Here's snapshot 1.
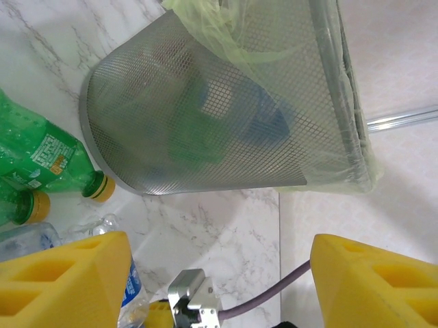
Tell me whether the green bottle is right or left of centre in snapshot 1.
left
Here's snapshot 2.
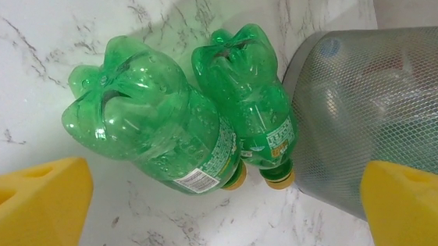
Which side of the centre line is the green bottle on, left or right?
left
